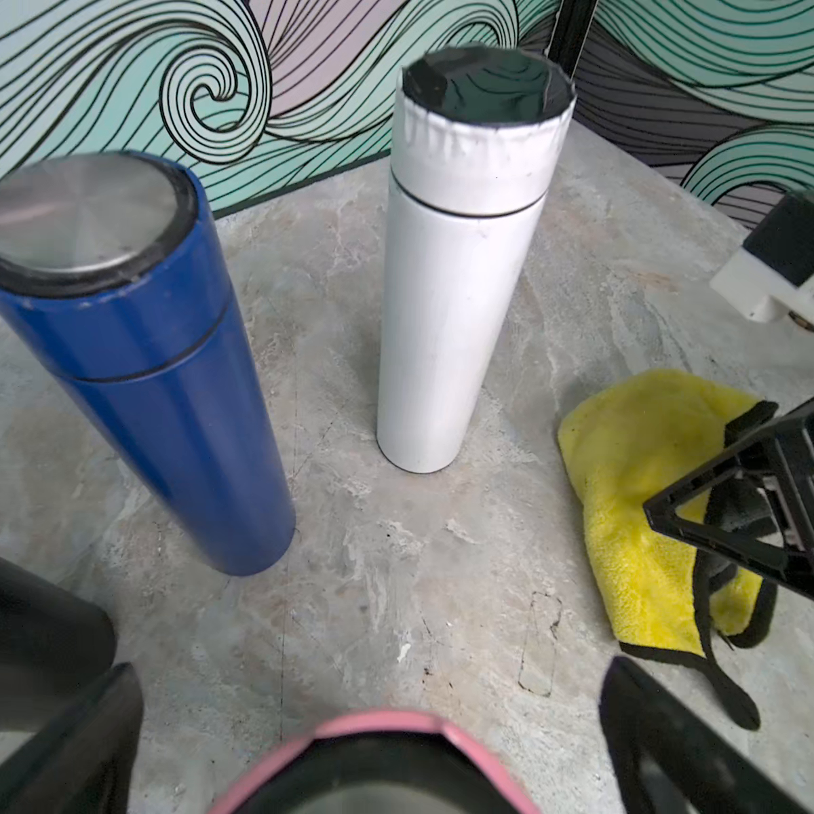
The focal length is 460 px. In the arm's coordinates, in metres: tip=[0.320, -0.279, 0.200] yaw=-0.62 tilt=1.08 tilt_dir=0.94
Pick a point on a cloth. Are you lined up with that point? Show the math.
Cloth: pixel (644, 431)
Spot straight below the gripper: (369, 723)
Gap right in the image: about 0.174 m
Gap up in the image: about 0.143 m
Image right, in the arm's axes = (cos(yaw), sin(yaw)) = (cos(-0.62), sin(-0.62)) = (0.814, -0.581)
Image up, in the arm's axes = (-sin(yaw), cos(yaw)) = (0.581, 0.814)
Move = gap right * image right + gap up * image up = 0.174 * (0.814, -0.581) + 0.143 * (0.581, 0.814) = (0.225, 0.015) m
Goal = tip + move = (0.320, -0.279) + (0.225, 0.015) = (0.545, -0.264) m
Distance to move = sqrt(0.225^2 + 0.015^2) = 0.225 m
Lined up (within 0.02 m)? 0.225 >= 0.02, so no
